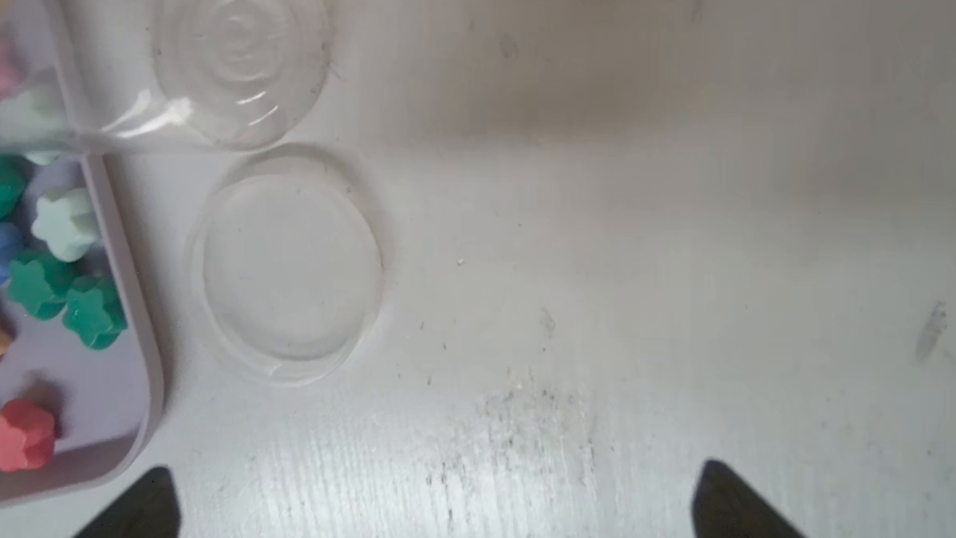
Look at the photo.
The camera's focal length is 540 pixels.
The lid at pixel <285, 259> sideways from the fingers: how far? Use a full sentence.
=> Compared with the fingertips, the lid at pixel <285, 259> sits off to the side by 5 centimetres left.
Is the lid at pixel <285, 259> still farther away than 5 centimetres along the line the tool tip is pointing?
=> yes
